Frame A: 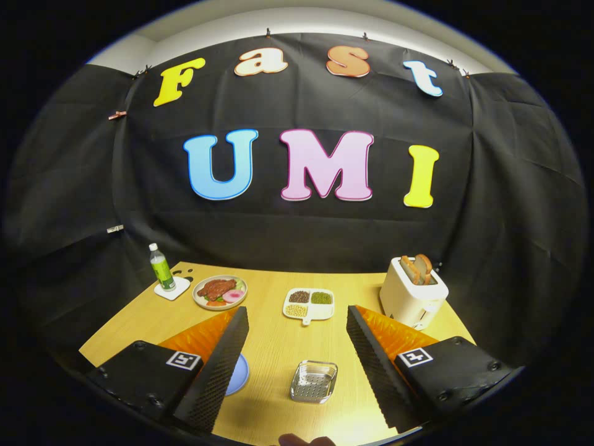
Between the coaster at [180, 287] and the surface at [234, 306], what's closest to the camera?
The surface at [234, 306].
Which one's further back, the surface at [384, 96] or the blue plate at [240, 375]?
The surface at [384, 96].
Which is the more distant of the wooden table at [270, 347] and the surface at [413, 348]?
The wooden table at [270, 347].
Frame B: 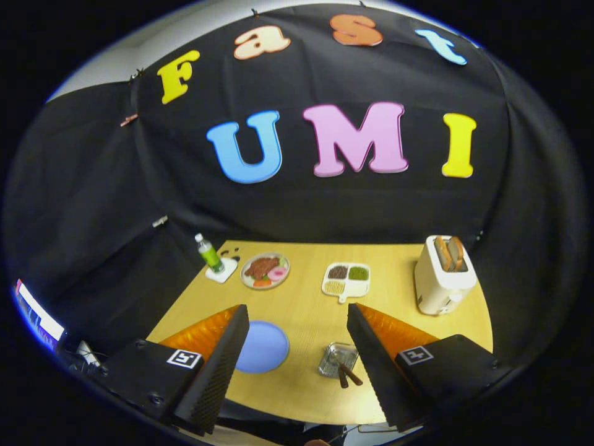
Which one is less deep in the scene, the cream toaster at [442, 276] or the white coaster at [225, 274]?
The cream toaster.
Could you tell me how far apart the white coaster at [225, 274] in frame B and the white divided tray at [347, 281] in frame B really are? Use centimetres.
50.8 centimetres.
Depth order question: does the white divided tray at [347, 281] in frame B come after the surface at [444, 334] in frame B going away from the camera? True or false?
True.
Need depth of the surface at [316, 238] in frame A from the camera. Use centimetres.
84.6 centimetres.
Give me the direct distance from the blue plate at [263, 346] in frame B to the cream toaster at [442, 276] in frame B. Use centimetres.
52.5 centimetres.
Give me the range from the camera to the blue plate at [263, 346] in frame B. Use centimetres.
46.5 centimetres.
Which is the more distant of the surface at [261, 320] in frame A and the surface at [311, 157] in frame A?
The surface at [311, 157] in frame A.
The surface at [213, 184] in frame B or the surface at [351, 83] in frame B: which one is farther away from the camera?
The surface at [213, 184] in frame B.
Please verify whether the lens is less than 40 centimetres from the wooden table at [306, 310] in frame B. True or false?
False.
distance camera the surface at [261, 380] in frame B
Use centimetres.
35.6 centimetres.
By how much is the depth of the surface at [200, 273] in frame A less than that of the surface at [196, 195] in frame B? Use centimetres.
17.3 centimetres.
